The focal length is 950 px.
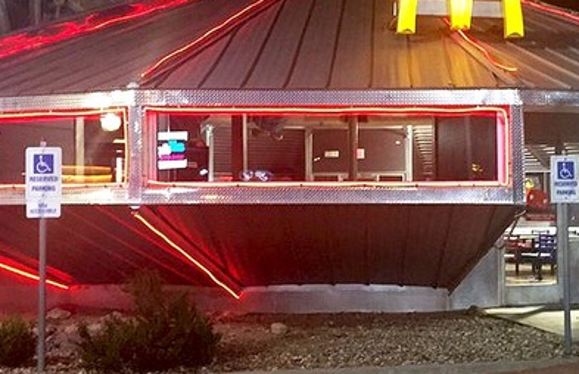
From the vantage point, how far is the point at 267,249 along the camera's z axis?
522 inches

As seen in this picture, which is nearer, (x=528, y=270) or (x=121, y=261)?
(x=121, y=261)

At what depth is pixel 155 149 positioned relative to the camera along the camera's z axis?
11702mm

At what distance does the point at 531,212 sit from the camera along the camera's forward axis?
16915mm

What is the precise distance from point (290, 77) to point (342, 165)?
330cm

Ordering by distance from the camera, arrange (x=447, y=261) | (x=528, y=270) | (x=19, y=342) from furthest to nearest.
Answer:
(x=528, y=270), (x=447, y=261), (x=19, y=342)

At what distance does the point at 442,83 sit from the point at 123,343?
4.91 meters

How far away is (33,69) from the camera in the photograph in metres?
13.7

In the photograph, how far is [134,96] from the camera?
37.6 feet

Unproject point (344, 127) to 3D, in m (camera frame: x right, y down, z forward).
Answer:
(0.87, -0.95, 14.94)

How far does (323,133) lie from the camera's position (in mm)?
15063

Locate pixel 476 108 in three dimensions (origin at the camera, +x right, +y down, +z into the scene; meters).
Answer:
(2.29, -0.96, 11.41)

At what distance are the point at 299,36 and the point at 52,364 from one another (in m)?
5.80

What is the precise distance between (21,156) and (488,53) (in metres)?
8.17

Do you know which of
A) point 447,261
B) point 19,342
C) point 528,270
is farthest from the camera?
point 528,270

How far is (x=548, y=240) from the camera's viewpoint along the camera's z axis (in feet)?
54.6

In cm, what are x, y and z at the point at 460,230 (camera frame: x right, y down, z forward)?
(228, 58, 1250)

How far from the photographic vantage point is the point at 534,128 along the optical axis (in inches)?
633

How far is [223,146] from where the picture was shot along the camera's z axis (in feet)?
50.3

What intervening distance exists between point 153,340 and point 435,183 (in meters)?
3.82

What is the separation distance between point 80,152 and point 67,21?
236 centimetres
